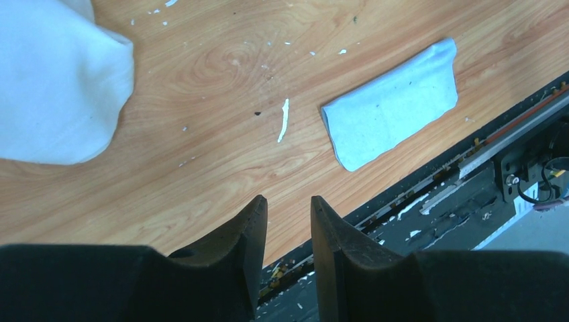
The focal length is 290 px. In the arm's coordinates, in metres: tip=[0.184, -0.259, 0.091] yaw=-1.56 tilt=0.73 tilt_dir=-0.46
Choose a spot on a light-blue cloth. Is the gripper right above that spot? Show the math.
Light-blue cloth: pixel (392, 100)
Spot straight below the gripper: (249, 163)
Gap right in the image ≈ 0.129 m
Gap up in the image ≈ 0.050 m
Image right, in the arm's axes = (cos(yaw), sin(yaw)) = (cos(-1.56), sin(-1.56)) = (0.011, -1.000)
Image up, in the arm's axes = (-sin(yaw), cos(yaw)) = (1.000, 0.011)
Move = gap right · image right + gap up · image up = 0.129 · (0.011, -1.000) + 0.050 · (1.000, 0.011) = (0.051, -0.128) m
Target = tip + move = (0.184, -0.259) + (0.051, -0.128) = (0.235, -0.387) m
Distance to move = √(0.051² + (-0.128)²) = 0.138 m
Lined up (within 0.02 m)? 0.138 ≥ 0.02, so no
